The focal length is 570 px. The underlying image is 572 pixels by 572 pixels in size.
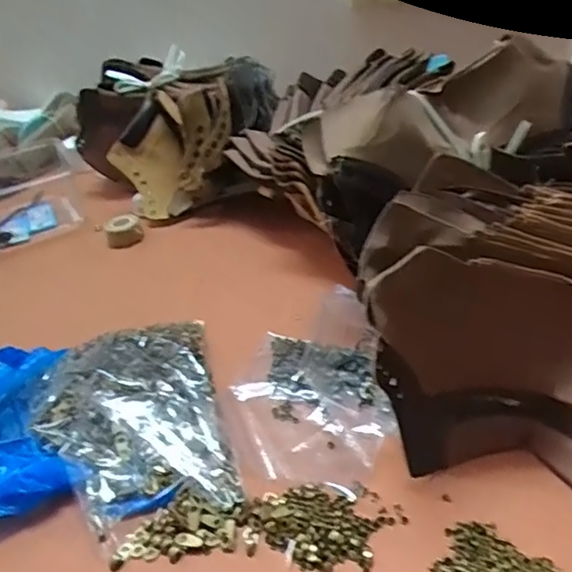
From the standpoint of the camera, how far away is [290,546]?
14.31 inches

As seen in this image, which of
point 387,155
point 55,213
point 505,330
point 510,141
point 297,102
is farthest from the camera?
point 55,213

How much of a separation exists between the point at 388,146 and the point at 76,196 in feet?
2.020

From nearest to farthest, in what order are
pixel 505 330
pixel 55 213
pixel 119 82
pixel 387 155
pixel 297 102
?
pixel 505 330, pixel 387 155, pixel 297 102, pixel 119 82, pixel 55 213

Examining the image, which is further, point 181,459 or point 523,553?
point 181,459

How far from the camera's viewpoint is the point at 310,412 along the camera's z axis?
464 millimetres

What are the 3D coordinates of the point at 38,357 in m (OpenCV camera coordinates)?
(-0.235, 0.068, 0.543)

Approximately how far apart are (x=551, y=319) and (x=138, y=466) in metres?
0.309

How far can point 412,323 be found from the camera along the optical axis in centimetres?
36.9

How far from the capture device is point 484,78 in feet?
1.833

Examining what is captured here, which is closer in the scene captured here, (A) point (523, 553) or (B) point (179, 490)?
(A) point (523, 553)

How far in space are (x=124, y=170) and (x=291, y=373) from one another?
1.525 ft

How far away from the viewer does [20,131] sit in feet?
3.479

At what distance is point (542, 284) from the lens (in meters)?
0.368

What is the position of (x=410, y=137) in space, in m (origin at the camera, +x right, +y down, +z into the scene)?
(0.111, -0.132, 0.508)

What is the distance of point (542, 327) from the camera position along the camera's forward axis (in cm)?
37.4

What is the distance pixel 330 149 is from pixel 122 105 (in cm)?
52.6

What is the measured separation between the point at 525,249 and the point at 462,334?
0.239 ft

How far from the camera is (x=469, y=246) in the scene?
1.282ft

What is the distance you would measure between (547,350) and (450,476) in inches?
4.23

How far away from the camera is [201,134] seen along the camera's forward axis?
0.736 meters

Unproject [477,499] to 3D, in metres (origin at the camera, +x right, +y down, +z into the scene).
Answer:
(0.126, 0.141, 0.378)

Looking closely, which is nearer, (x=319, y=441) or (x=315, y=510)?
(x=315, y=510)
